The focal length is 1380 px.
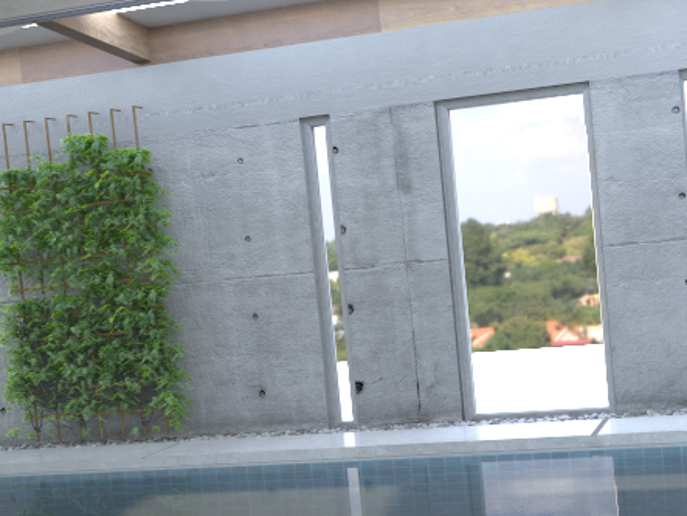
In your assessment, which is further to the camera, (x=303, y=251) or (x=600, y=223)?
(x=303, y=251)

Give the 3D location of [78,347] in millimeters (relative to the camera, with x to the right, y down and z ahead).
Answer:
(-2190, 744, 11328)

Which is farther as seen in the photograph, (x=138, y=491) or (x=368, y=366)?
(x=368, y=366)

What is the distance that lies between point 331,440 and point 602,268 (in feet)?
7.89

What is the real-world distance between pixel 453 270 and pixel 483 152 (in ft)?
3.04

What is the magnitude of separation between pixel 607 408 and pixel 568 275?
1.05 meters

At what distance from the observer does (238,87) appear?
11066 mm

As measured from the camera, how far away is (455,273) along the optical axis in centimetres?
1063

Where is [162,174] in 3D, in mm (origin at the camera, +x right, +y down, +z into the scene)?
(-1483, -680, 11297)

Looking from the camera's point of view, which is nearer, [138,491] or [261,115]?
[138,491]

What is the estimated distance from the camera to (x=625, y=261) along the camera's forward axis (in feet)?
33.5

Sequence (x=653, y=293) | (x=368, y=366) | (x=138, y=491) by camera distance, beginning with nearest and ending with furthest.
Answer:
(x=138, y=491) → (x=653, y=293) → (x=368, y=366)

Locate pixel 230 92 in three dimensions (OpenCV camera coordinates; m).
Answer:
(-0.91, -1.32, 11.09)

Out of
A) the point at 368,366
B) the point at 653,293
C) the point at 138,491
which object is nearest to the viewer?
the point at 138,491

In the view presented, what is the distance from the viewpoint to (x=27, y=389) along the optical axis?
1156 cm

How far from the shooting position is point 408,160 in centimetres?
1067

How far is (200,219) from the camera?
11209 mm

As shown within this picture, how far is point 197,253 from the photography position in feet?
36.8

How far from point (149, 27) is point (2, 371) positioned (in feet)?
10.5

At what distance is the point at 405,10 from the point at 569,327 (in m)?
2.75

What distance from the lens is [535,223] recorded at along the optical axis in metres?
10.5

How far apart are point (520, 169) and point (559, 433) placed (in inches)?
83.2

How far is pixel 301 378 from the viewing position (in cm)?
1100
